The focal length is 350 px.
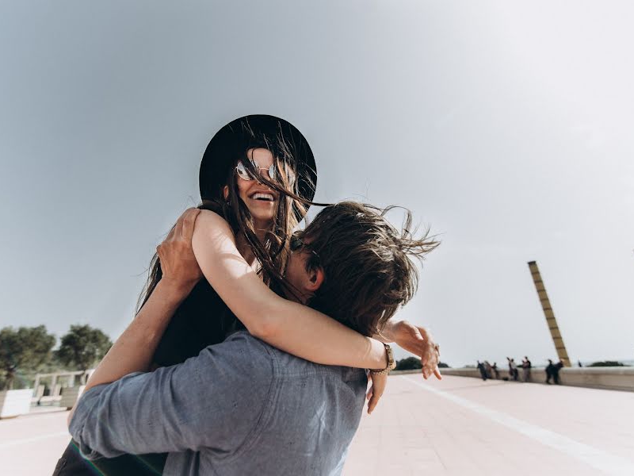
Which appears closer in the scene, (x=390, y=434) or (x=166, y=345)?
(x=166, y=345)

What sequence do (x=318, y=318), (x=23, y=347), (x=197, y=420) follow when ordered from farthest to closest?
(x=23, y=347), (x=318, y=318), (x=197, y=420)

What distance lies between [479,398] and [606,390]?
4.58 metres

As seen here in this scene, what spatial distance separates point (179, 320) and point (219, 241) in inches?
15.5

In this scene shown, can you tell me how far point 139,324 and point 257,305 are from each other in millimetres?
450

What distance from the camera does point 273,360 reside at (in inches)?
39.8

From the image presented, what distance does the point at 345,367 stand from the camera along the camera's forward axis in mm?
1256

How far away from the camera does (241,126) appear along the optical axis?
2083mm

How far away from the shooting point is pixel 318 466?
1.10 m

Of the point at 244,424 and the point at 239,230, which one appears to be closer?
the point at 244,424

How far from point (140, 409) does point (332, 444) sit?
61 centimetres

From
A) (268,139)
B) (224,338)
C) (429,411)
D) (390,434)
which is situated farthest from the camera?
(429,411)

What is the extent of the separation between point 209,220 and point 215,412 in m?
0.70

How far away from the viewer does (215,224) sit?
1.35 m

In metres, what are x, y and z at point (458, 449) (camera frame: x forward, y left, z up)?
(6.77, -2.65, -3.97)

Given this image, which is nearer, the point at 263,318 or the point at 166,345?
the point at 263,318

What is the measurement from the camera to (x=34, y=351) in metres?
34.7

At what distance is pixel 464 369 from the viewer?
40.6 metres

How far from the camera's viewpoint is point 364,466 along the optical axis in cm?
594

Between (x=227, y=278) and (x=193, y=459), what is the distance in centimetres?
55

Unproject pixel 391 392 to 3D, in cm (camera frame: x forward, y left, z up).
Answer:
(2037, -420, -879)

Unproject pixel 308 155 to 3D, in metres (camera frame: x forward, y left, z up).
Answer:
(2.27, 0.06, 0.53)

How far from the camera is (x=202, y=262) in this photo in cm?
123
